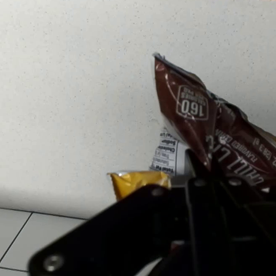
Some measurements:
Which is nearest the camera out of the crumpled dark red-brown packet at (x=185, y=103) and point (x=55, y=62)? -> crumpled dark red-brown packet at (x=185, y=103)
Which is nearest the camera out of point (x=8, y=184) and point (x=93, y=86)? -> point (x=93, y=86)
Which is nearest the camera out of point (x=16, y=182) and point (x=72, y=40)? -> point (x=72, y=40)
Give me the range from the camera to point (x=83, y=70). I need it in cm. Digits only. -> 72.0
